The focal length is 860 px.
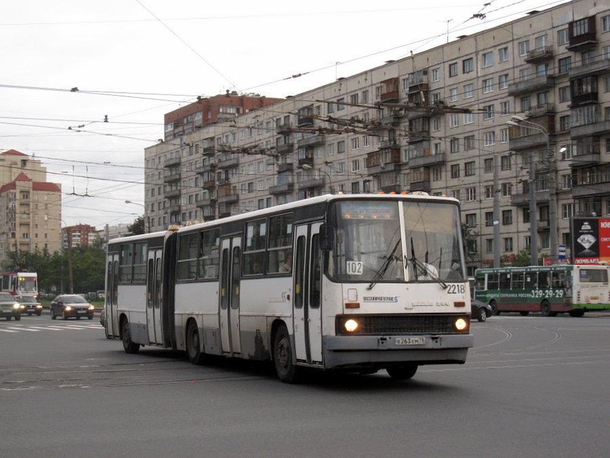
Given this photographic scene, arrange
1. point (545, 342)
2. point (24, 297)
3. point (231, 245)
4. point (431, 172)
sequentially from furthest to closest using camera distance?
1. point (431, 172)
2. point (24, 297)
3. point (545, 342)
4. point (231, 245)

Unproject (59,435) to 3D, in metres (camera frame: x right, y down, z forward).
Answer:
(-2.43, 2.04, 8.52)

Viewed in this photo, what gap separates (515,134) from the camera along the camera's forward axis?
63.4 metres

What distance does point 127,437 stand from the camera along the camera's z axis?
8297 mm

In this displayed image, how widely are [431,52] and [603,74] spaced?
16086 mm

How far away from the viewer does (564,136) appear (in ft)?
204

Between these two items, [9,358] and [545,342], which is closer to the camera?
[9,358]

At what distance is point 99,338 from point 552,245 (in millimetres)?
26276

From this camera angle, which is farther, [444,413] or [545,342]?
[545,342]

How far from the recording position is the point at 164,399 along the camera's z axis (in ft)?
36.9

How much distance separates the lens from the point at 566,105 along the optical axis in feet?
203

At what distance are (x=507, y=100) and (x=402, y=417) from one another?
193 feet

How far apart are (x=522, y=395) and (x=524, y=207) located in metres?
55.9

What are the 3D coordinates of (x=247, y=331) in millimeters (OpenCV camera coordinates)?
(-974, 1720, 14445)

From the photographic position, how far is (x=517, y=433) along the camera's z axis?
8258 mm

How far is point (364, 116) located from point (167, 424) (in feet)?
203

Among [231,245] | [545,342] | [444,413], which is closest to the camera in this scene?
[444,413]

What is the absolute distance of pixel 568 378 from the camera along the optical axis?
13469 millimetres

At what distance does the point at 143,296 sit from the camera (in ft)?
65.2

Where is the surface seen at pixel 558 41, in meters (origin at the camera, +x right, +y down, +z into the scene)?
(18.20, -13.41, 61.62)

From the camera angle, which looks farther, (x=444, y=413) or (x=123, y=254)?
(x=123, y=254)

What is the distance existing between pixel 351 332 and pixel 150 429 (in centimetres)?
354

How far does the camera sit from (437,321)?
11875 millimetres
